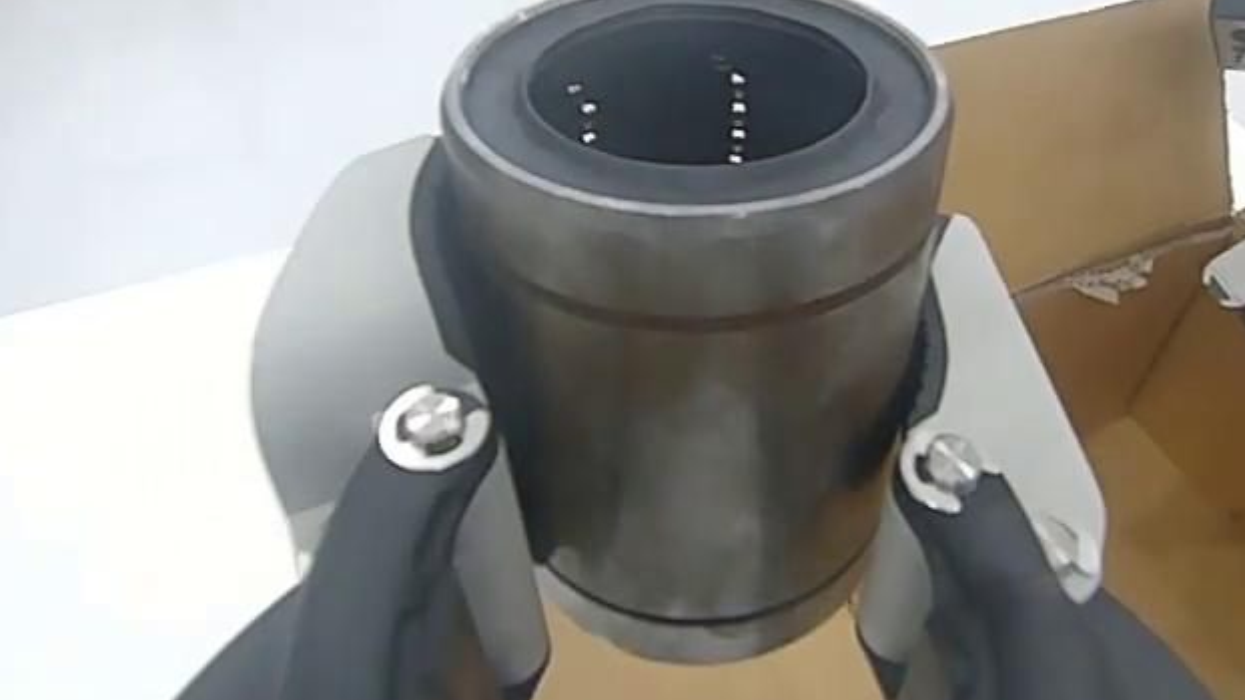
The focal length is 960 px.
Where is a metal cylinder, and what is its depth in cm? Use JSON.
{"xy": [694, 233], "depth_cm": 8.2}
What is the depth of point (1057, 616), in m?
0.076
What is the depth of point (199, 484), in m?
0.512
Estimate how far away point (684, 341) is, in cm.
8.9
